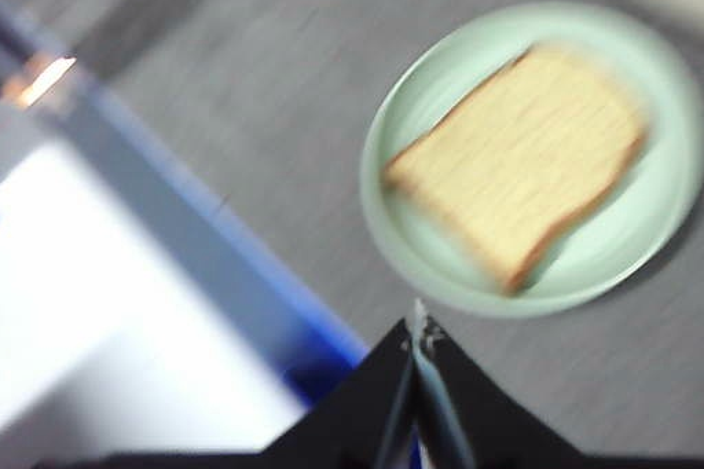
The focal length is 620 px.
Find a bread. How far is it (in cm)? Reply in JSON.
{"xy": [542, 139], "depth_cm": 38.4}
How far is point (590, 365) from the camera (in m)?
0.348
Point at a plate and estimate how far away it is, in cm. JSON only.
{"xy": [652, 198], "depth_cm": 37.0}
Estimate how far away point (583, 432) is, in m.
0.336
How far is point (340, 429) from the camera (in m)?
0.084
